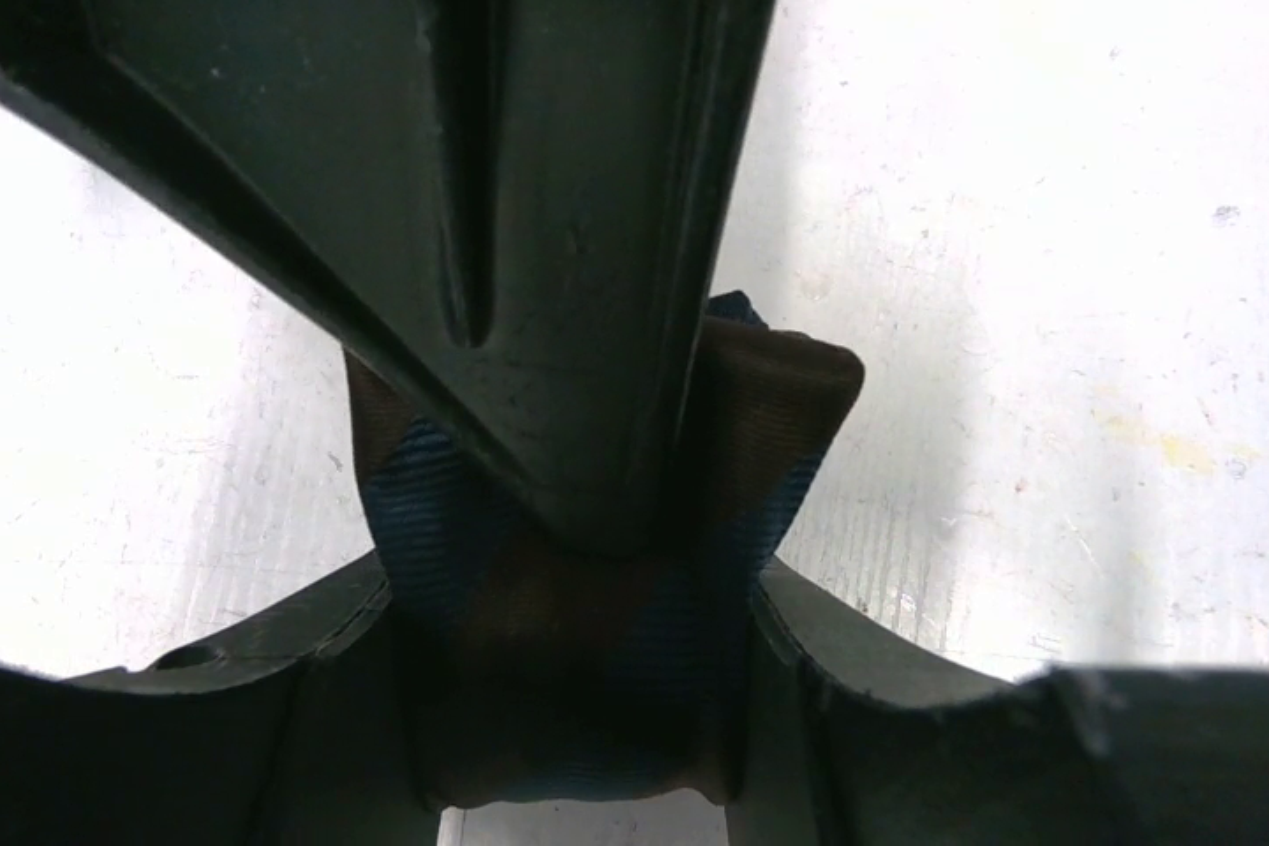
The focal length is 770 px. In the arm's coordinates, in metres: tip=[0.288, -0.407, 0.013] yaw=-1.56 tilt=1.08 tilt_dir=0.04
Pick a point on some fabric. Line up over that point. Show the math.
Fabric: at (570, 651)
Going straight down, the gripper lands at: (588, 519)
Offset right in the picture ≈ 0.003 m
Offset up in the picture ≈ -0.020 m
Picture right, in the arm's axes = (cos(yaw), sin(yaw)) = (cos(-1.56), sin(-1.56)) = (0.011, -1.000)
Picture up, in the arm's axes = (-sin(yaw), cos(yaw)) = (1.000, 0.011)
Move = offset right × picture right + offset up × picture up = 0.003 × (0.011, -1.000) + (-0.020) × (1.000, 0.011) = (-0.020, -0.003) m
Goal = tip + move = (0.288, -0.407) + (-0.020, -0.003) = (0.268, -0.410) m
Length of the move = √((-0.020)² + (-0.003)²) = 0.02022 m
Lined up before the move (within 0.02 m)? 0.02022 ≥ 0.02, so no
